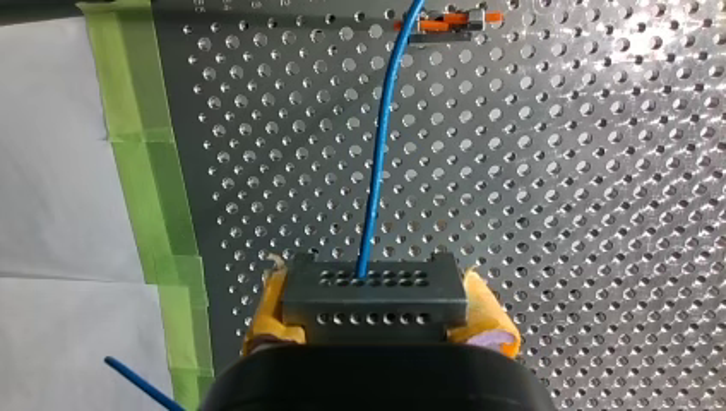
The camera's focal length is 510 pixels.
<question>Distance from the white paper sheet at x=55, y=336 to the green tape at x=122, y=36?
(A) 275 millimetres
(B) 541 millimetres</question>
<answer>A</answer>
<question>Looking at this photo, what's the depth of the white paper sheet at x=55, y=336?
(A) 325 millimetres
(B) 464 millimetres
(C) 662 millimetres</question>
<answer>B</answer>
